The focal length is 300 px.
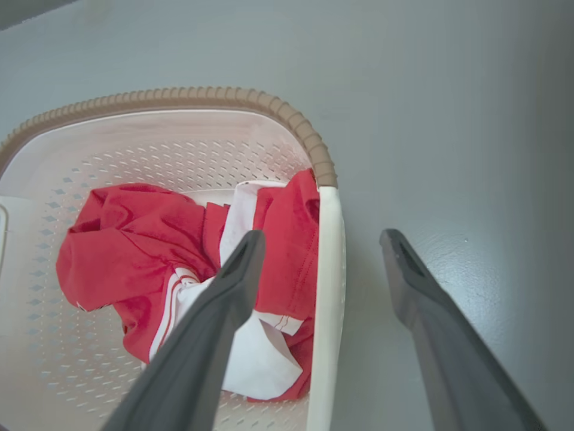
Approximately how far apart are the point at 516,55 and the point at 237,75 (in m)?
0.288

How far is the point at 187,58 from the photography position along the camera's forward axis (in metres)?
0.375

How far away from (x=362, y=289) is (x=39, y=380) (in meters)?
0.278

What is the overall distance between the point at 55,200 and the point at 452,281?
0.361 meters

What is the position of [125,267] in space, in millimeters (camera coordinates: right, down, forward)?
(-127, 41, 242)

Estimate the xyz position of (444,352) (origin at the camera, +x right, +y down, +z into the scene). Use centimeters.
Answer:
(3.7, 3.2, 6.5)

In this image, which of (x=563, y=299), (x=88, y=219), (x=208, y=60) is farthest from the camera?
(x=208, y=60)

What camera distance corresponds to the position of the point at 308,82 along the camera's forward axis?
1.038 ft

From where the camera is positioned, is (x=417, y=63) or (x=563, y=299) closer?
(x=563, y=299)

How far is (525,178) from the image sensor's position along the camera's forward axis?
232 millimetres

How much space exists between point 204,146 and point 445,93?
0.228 meters

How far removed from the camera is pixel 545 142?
22.9 cm

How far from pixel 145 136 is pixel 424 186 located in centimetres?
24.2

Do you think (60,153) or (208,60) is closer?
(60,153)

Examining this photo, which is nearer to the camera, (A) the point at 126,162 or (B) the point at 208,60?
(A) the point at 126,162

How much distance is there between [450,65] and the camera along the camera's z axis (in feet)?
0.881

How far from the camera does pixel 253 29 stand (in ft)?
1.146

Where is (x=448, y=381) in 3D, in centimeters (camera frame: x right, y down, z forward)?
(3.5, 3.6, 6.0)

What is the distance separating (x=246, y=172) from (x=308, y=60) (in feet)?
0.517

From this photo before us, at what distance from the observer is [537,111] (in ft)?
0.768

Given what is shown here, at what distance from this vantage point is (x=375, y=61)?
0.967ft

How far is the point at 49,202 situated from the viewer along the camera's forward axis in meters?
0.274

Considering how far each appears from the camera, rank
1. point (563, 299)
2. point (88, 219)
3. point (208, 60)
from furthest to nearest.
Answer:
1. point (208, 60)
2. point (88, 219)
3. point (563, 299)
